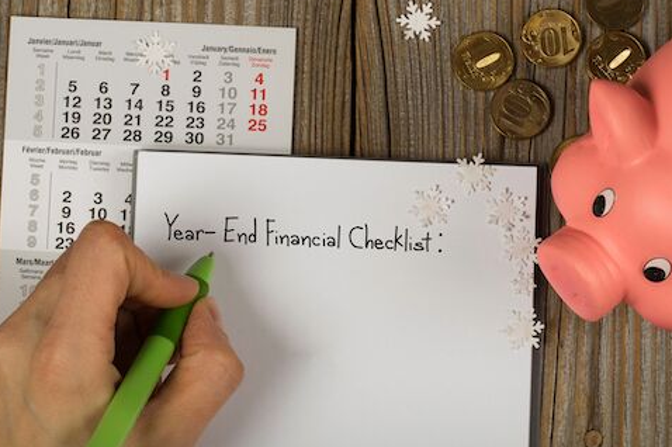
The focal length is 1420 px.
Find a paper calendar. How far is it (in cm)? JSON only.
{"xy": [121, 118], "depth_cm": 53.1}
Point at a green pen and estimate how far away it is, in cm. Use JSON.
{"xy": [132, 397], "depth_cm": 45.8}
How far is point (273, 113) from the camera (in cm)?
53.3
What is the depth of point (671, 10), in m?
0.535
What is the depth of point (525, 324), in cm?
52.4
